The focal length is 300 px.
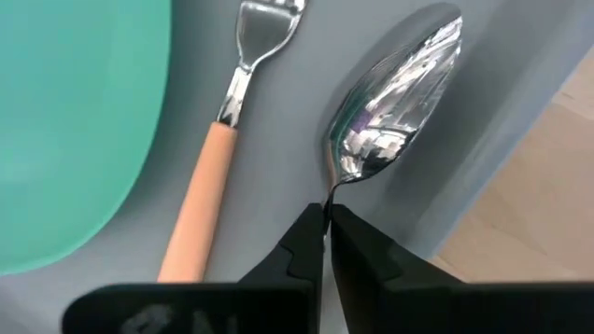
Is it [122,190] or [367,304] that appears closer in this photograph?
[367,304]

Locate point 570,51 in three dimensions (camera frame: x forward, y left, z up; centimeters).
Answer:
(9.8, -8.9, 3.7)

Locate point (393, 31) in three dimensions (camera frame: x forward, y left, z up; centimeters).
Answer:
(10.9, -3.5, 4.9)

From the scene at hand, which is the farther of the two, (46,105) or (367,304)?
(46,105)

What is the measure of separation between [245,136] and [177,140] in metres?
0.032

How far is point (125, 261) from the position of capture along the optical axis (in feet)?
0.513

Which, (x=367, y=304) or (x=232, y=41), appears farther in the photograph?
(x=232, y=41)

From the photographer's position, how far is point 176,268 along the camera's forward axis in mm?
135

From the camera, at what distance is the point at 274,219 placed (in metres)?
0.135

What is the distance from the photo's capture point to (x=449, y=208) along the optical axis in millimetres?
115

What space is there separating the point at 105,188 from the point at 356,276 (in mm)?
116

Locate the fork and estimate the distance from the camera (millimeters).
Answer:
(208, 176), 128 millimeters

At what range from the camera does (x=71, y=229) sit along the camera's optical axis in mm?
141

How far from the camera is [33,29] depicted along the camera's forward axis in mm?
134

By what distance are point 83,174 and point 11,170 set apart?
48 mm

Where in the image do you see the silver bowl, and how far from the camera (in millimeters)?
(394, 92), 101 millimeters

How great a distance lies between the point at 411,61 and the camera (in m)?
0.099

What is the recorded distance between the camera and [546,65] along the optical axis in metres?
0.099

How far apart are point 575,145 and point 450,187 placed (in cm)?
4.3
